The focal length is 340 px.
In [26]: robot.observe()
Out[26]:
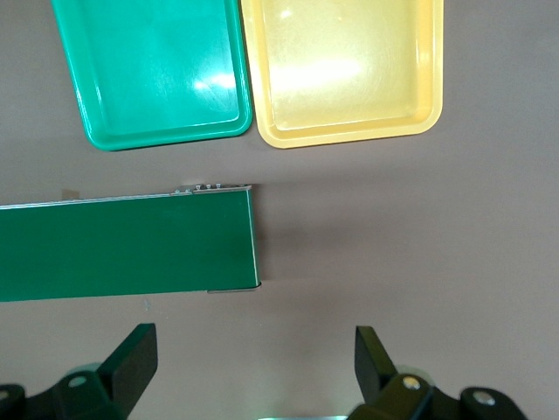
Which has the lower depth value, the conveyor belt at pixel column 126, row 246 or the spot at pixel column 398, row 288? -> the conveyor belt at pixel column 126, row 246
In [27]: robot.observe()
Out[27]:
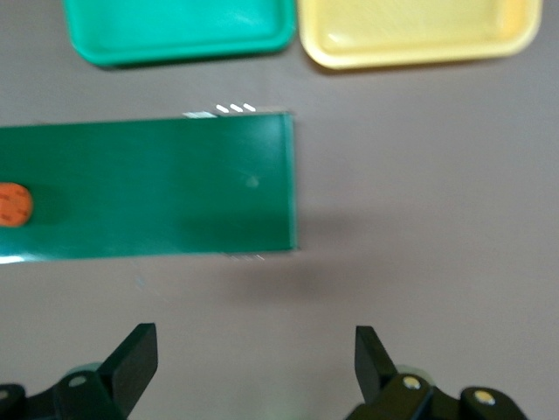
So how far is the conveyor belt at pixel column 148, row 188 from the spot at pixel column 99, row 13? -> 22.2 centimetres
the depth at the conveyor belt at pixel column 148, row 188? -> 36.5 centimetres
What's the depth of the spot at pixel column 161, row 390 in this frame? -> 49.6 centimetres
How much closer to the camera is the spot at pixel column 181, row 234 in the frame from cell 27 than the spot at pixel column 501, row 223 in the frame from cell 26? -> 17.4 centimetres
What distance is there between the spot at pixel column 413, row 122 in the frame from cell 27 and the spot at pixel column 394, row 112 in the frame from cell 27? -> 2.7 centimetres
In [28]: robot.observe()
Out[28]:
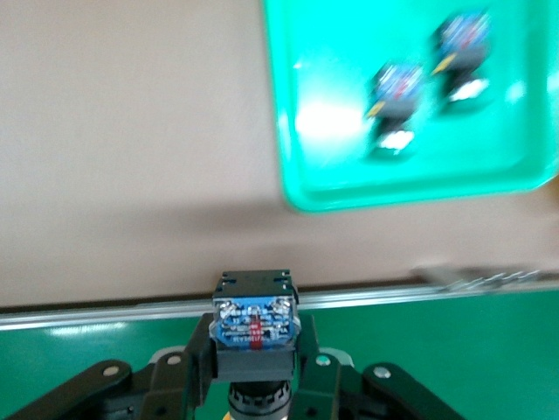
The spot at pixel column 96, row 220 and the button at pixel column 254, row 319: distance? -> 25.9 centimetres
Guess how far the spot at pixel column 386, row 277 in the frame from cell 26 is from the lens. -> 57.9 centimetres
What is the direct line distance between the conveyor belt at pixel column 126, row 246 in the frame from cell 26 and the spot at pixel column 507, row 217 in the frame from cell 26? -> 60.1 centimetres
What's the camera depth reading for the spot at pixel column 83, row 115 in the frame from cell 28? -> 31.4 centimetres
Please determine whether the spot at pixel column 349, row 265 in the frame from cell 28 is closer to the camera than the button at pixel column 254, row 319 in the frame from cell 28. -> nope
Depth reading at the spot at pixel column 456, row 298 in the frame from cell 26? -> 58.6 centimetres
